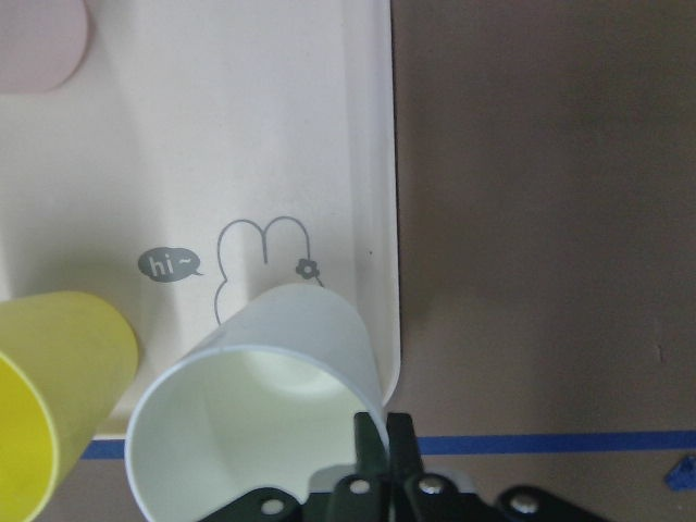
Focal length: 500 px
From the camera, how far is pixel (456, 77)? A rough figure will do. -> It's about 22 centimetres away.
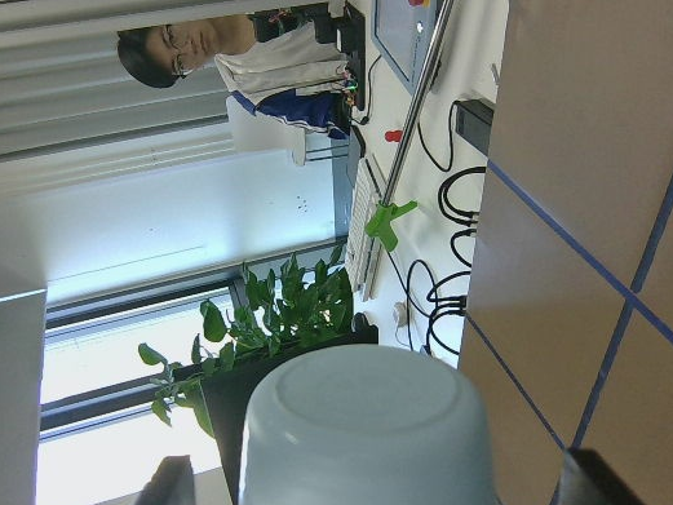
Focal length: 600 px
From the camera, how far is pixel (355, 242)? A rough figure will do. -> It's about 145 centimetres away.
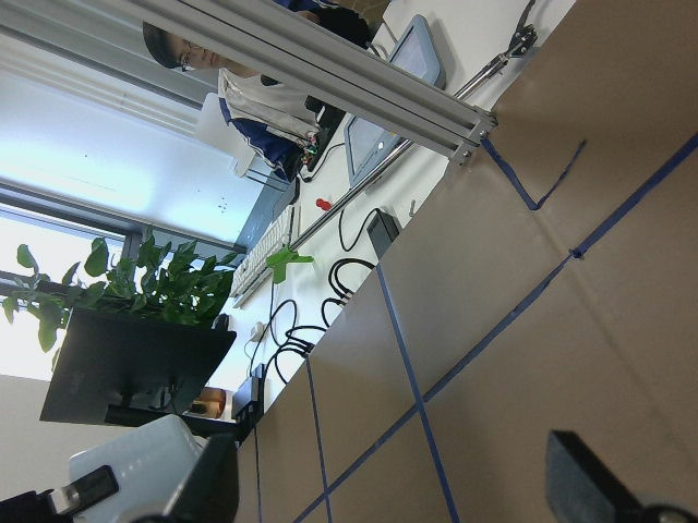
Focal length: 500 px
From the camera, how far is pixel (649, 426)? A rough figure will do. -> It's about 37 centimetres away.
